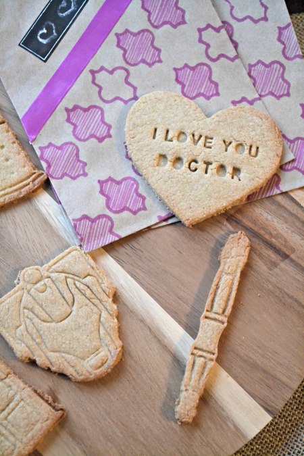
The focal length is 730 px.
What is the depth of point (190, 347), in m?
0.37
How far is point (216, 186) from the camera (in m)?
0.38
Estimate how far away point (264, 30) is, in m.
0.40
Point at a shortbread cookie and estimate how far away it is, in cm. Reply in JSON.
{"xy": [211, 325], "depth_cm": 36.9}
